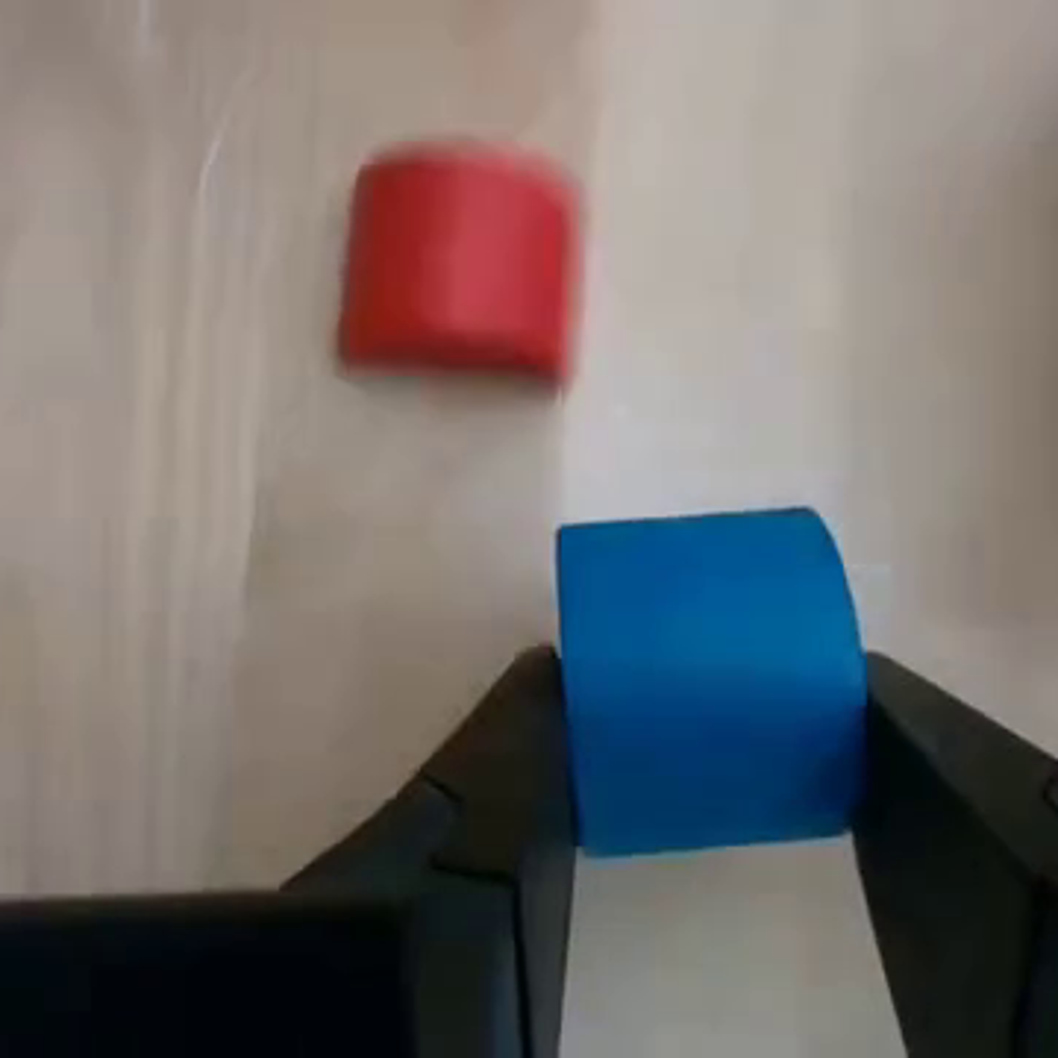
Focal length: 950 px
Q: After spinning the image a full circle, would the blue block at (715, 695) lie right or left of centre?
A: right
Q: Ranking the objects by how close they appear to the image's bottom edge, closest first, does the small red block at (462, 236) rank above the blue block at (715, 695)?
A: no
Q: Suppose a depth-based mist overlay is applied to the picture. Which of the small red block at (462, 236) or the blue block at (715, 695) would be hidden less by the mist?
A: the blue block
Q: Switching sharp focus from the small red block at (462, 236) to the blue block at (715, 695), should the focus distance move nearer or farther?
A: nearer
Q: If the small red block at (462, 236) and the blue block at (715, 695) exchange spots in this image, where does the small red block at (462, 236) sit relative to the blue block at (715, 695), right or left?
A: right
